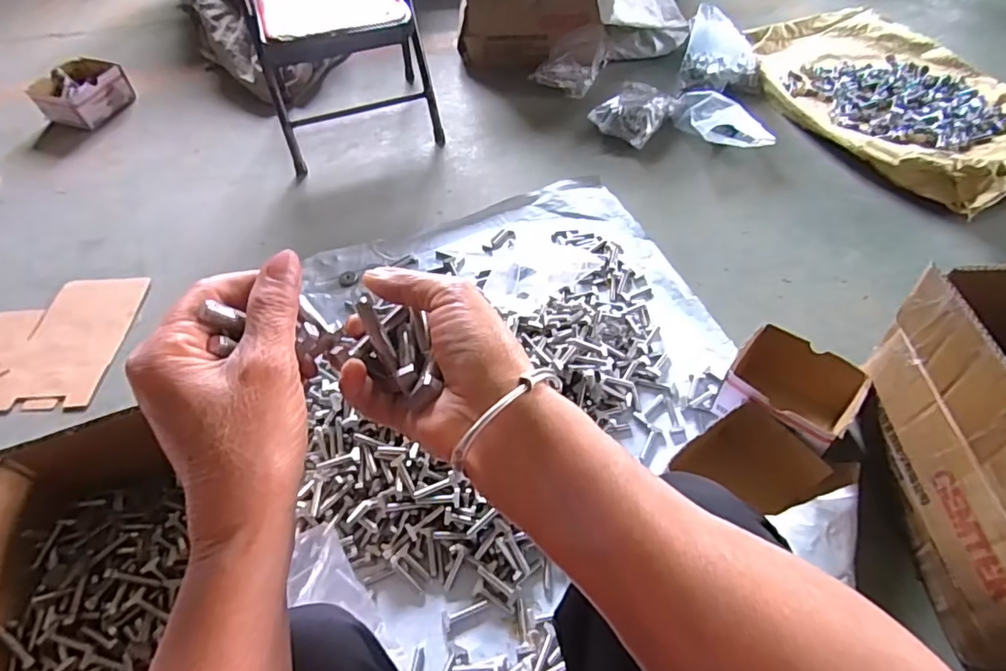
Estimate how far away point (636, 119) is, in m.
1.19
